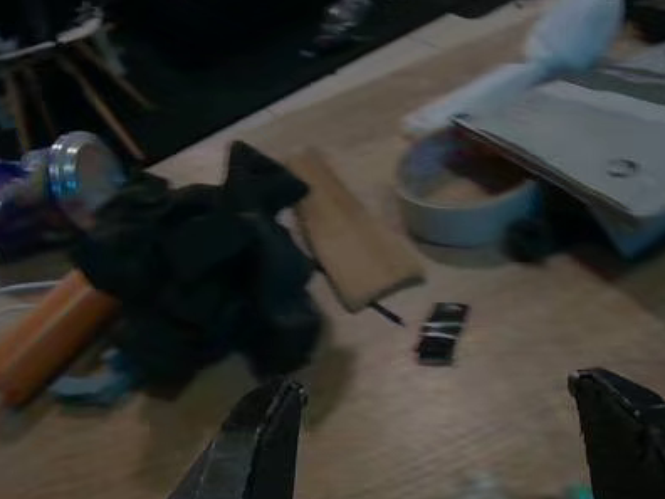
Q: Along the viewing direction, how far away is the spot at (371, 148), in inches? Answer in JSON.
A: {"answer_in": 17.0}
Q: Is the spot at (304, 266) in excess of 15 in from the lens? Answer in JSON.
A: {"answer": false}
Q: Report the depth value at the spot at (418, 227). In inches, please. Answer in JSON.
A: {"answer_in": 13.9}
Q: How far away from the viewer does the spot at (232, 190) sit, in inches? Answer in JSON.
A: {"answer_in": 12.0}
